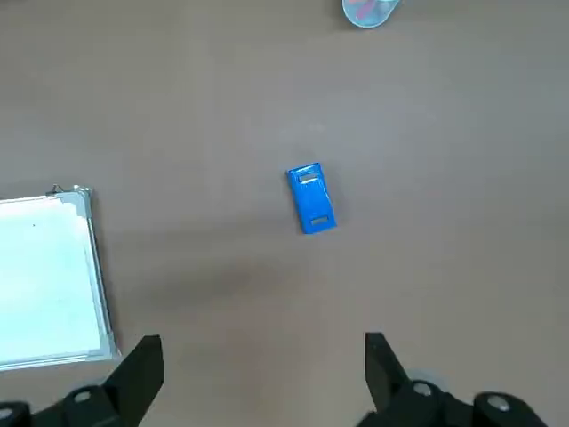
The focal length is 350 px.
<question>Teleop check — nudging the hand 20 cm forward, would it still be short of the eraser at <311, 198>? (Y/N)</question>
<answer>Y</answer>
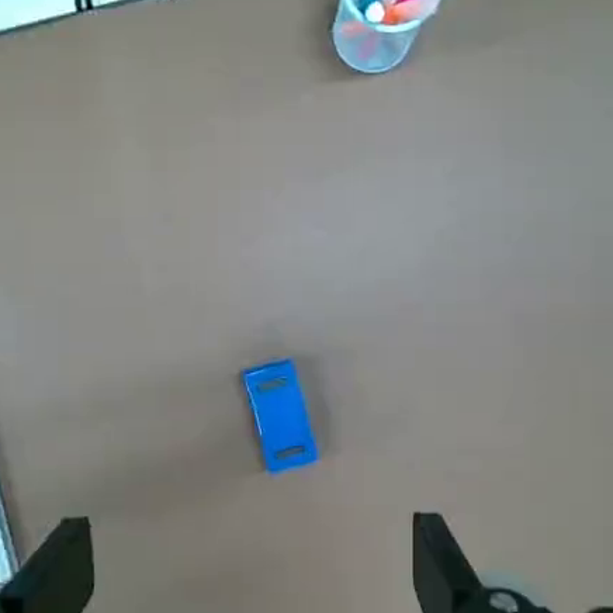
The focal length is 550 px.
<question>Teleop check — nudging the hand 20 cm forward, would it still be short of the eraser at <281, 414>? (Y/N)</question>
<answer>Y</answer>
